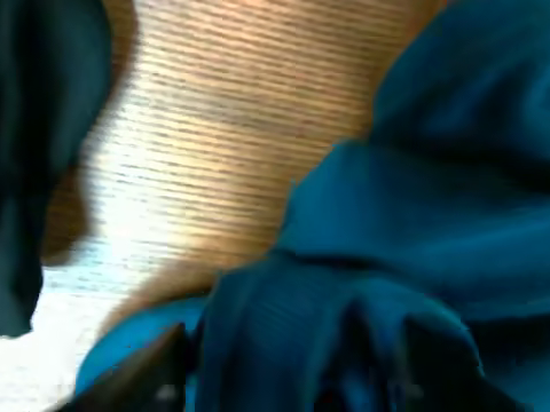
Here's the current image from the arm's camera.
How should the jaws travel relative to themselves to get to the black garment seen at (18, 50)? Use metres. Answer: 0.055 m to the left; 0.068 m up; 0.010 m forward
How should the jaws travel relative to themselves to get to the teal garment seen at (470, 228)? Use metres. Answer: 0.039 m to the right; 0.033 m up; 0.000 m back
